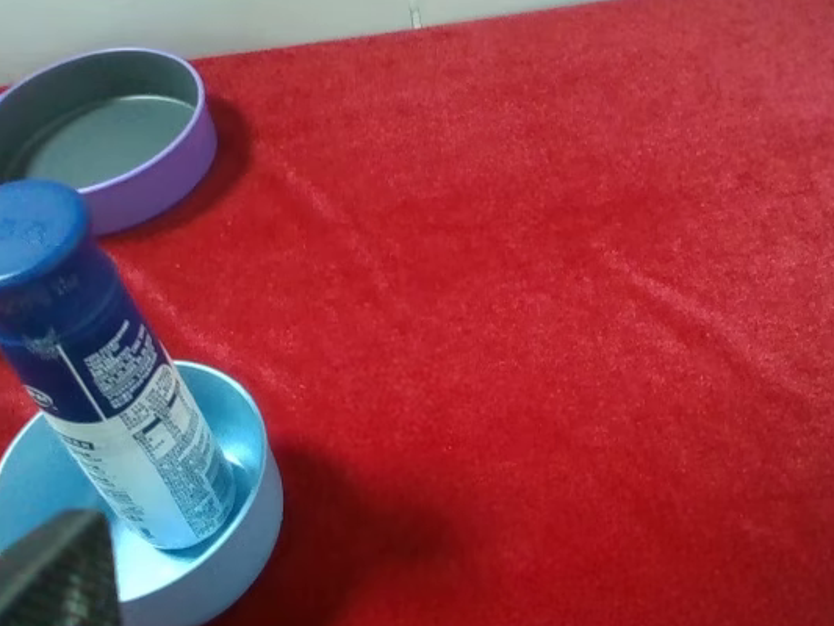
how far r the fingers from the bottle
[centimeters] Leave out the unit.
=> 22.4
